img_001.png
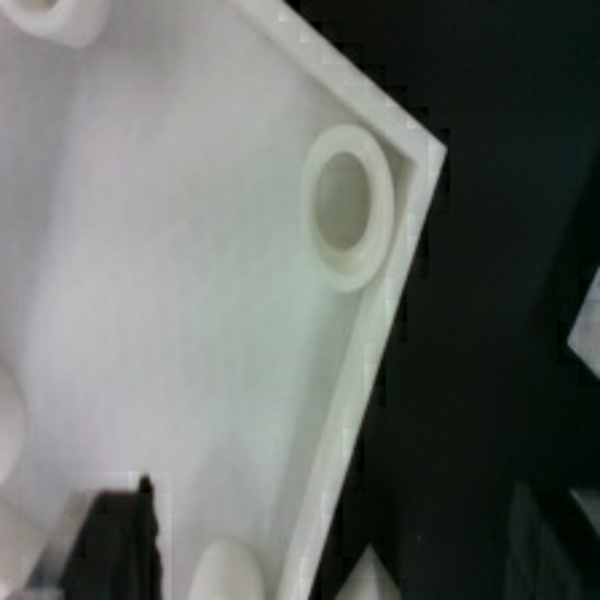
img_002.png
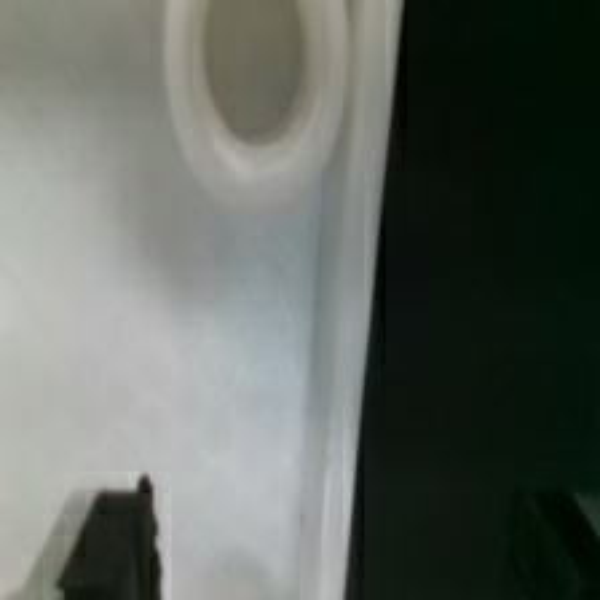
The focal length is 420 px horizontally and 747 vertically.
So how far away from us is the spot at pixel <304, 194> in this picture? 10.7 centimeters.
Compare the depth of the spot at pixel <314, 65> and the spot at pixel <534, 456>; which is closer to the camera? The spot at pixel <314, 65>.
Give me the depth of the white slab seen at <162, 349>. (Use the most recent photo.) 11.2 centimeters.
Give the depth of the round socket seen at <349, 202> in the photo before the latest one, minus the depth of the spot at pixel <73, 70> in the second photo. 7.9 centimeters.
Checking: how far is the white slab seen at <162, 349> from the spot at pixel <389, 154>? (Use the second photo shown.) 6.6 centimeters.
